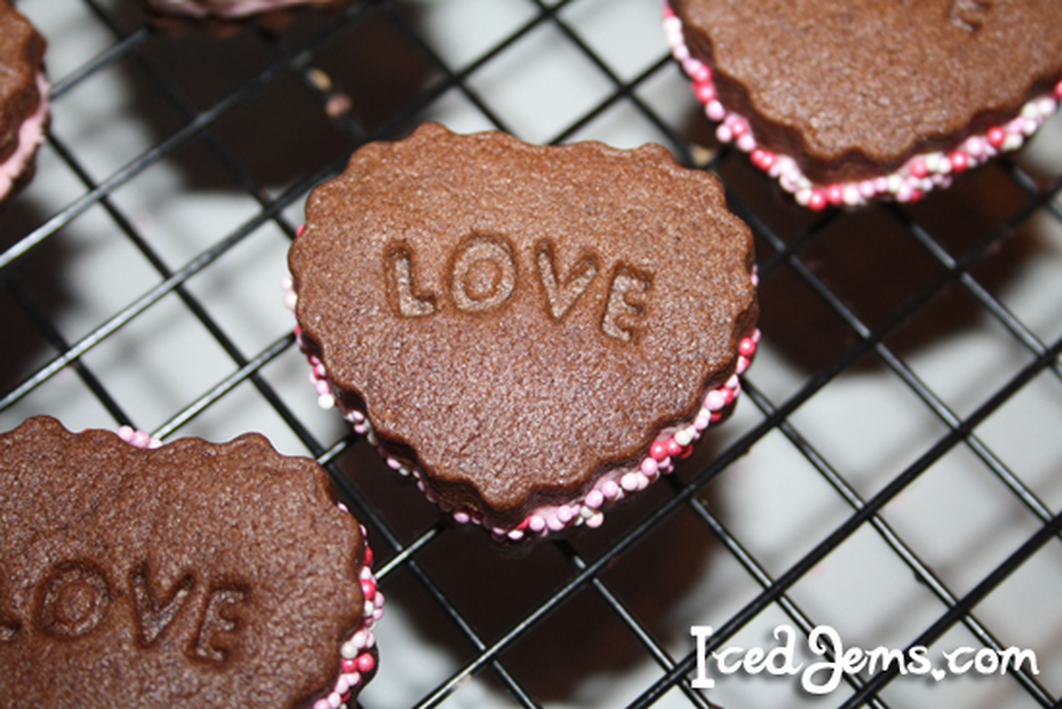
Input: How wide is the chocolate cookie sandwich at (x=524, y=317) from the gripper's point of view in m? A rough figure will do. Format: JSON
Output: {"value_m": 0.06}
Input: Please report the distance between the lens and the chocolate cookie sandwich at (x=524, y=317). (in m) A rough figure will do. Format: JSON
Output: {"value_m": 0.21}
